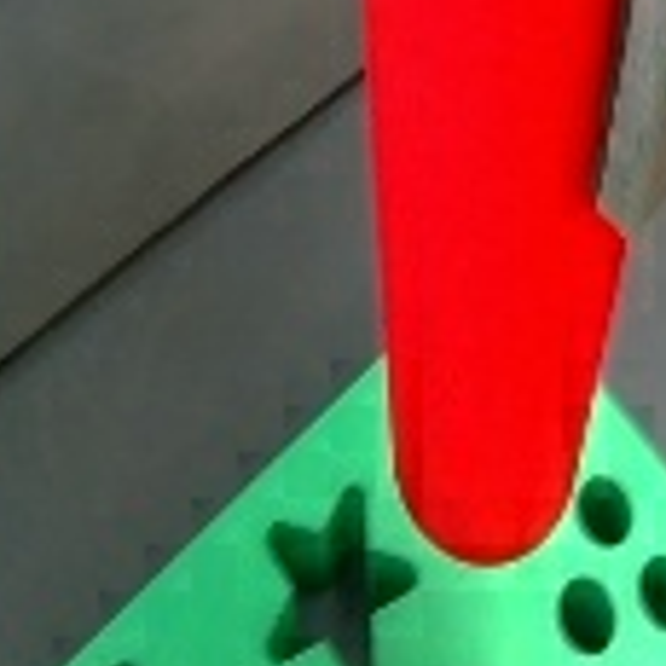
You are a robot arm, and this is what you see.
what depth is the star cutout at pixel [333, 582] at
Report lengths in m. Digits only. 0.381
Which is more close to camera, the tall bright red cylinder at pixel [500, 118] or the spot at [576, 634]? tall bright red cylinder at pixel [500, 118]
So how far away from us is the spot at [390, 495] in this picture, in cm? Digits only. 35.0
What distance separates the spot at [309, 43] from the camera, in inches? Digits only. 18.8
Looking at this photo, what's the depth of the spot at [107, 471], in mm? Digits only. 413
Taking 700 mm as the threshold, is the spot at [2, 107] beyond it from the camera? no
